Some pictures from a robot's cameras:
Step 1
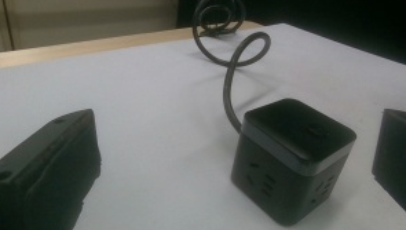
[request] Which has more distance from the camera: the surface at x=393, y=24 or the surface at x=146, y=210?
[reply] The surface at x=393, y=24.
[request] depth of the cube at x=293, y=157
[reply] Approximately 17.3 cm.
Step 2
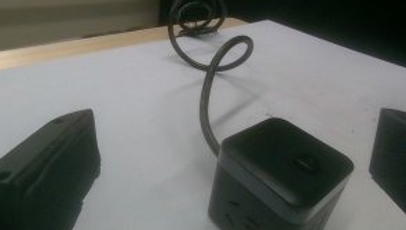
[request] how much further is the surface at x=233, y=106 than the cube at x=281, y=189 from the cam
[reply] Something like 17.0 cm.
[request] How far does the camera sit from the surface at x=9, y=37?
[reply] Close to 130.7 cm.
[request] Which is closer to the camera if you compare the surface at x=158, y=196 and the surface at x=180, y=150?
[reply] Closer: the surface at x=158, y=196
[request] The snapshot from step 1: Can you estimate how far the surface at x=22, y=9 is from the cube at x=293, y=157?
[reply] ~147.5 cm
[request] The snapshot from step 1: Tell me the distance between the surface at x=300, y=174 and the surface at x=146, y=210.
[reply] Approximately 10.0 cm.
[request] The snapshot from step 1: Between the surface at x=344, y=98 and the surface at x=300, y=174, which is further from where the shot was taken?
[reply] The surface at x=344, y=98 is further.
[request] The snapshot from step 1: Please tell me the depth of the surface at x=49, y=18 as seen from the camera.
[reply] It's 137.1 cm away.
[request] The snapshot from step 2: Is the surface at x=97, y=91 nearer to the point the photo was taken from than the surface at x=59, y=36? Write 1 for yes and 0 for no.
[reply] 1
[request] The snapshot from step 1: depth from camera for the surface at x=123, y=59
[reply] It's roughly 38.8 cm from the lens.
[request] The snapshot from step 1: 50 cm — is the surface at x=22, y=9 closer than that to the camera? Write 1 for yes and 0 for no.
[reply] 0
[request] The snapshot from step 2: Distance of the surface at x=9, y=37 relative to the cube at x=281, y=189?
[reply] They're about 151.7 cm apart.
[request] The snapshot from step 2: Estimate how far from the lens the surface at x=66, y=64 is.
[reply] Estimated at 34.5 cm.
